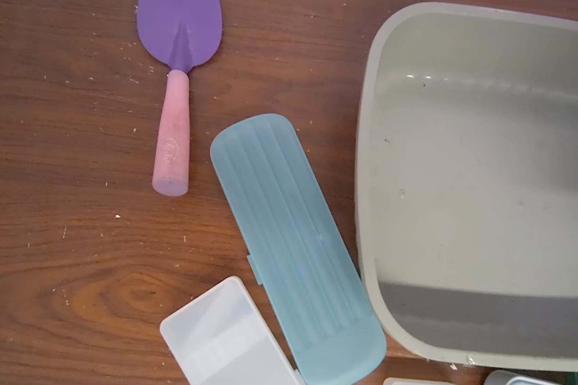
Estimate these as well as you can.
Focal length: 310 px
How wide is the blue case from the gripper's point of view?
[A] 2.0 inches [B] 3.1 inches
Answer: [B]
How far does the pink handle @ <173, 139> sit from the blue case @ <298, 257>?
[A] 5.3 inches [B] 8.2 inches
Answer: [A]
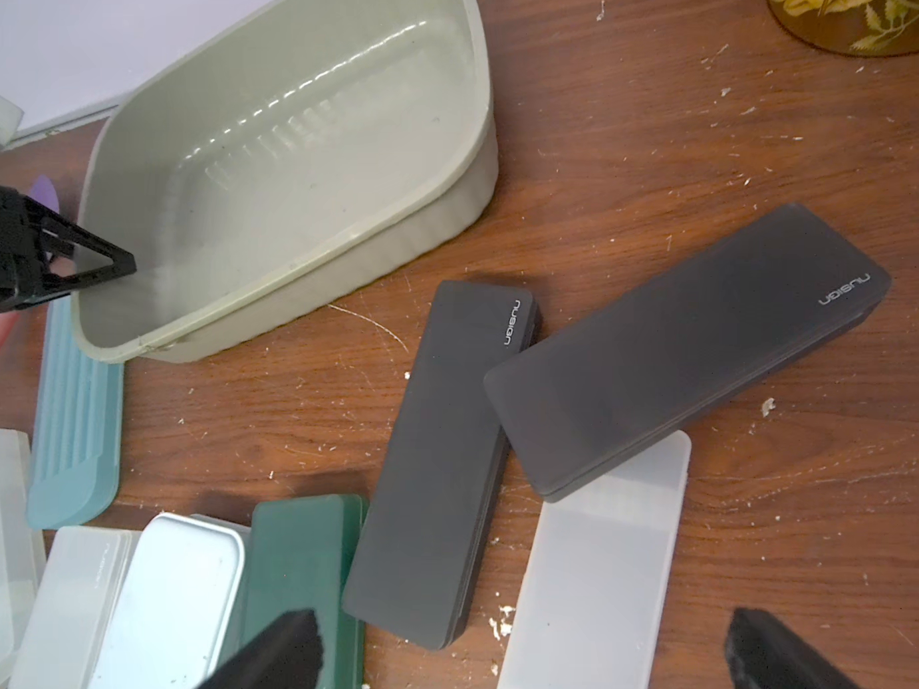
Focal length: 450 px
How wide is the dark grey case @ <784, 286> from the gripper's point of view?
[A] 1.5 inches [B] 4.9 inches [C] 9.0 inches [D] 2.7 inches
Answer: [D]
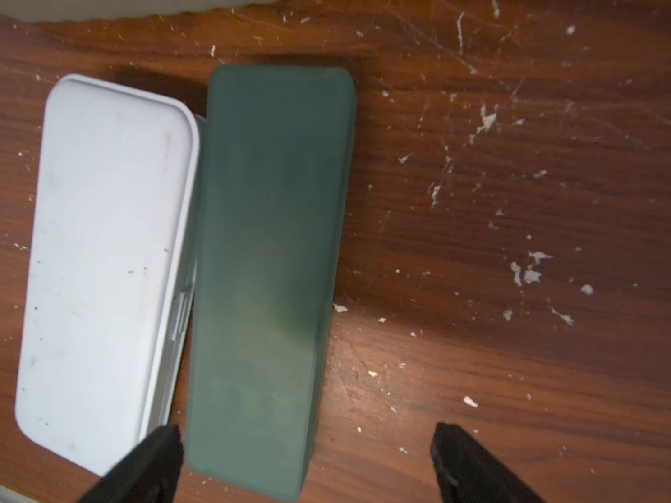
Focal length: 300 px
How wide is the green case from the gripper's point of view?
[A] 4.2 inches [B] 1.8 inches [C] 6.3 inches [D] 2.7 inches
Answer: [D]
